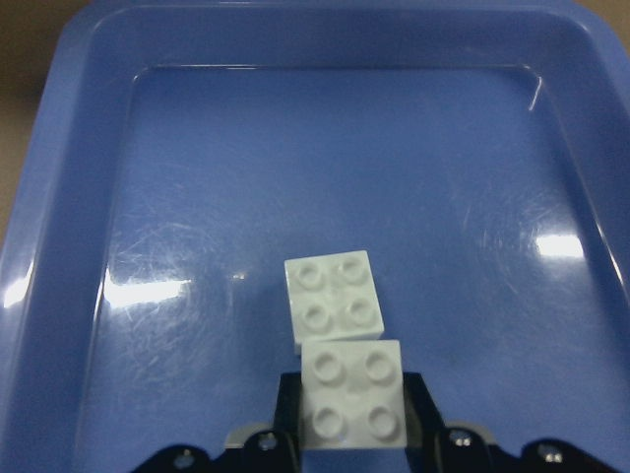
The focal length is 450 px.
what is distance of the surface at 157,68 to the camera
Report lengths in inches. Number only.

9.3

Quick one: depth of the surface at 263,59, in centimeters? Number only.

23.9

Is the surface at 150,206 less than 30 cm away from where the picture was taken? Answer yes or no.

Yes.

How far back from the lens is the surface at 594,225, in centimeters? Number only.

20.7

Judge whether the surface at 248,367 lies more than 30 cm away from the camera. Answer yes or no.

No.

